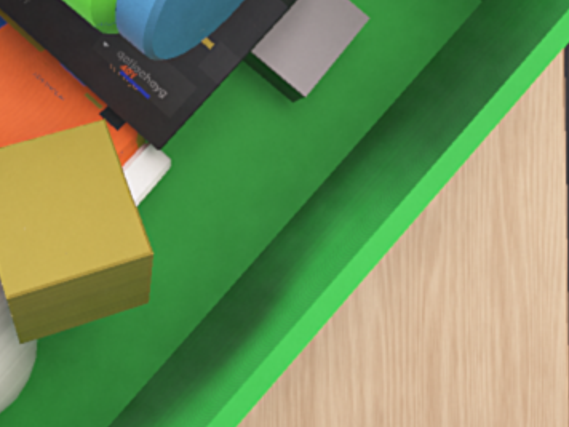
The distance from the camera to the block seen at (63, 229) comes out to 34.0 cm.
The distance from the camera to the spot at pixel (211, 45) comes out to 39.5 cm.
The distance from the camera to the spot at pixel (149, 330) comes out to 49.2 cm.
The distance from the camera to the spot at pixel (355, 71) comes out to 50.4 cm.
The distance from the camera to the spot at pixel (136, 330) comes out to 49.1 cm.
